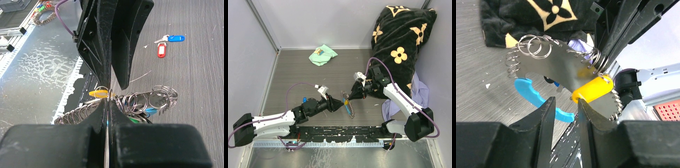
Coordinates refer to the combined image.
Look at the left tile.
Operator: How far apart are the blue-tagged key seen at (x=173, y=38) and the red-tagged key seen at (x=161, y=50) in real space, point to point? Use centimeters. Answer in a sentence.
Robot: The Euclidean distance from the blue-tagged key seen at (x=173, y=38) to the red-tagged key seen at (x=161, y=50) measures 6.0 cm.
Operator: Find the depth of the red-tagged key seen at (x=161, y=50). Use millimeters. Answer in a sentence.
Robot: The red-tagged key seen at (x=161, y=50) appears at a camera distance of 417 mm.
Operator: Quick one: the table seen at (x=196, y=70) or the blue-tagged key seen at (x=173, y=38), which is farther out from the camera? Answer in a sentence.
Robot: Between the table seen at (x=196, y=70) and the blue-tagged key seen at (x=173, y=38), the one that lies farther from the camera is the blue-tagged key.
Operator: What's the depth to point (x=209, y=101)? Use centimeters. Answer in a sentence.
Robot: Seen from the camera, point (x=209, y=101) lies at a depth of 31.8 cm.
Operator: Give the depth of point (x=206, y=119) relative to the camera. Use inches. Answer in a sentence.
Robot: The depth of point (x=206, y=119) is 11.9 in.
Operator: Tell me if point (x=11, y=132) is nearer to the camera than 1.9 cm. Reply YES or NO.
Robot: NO
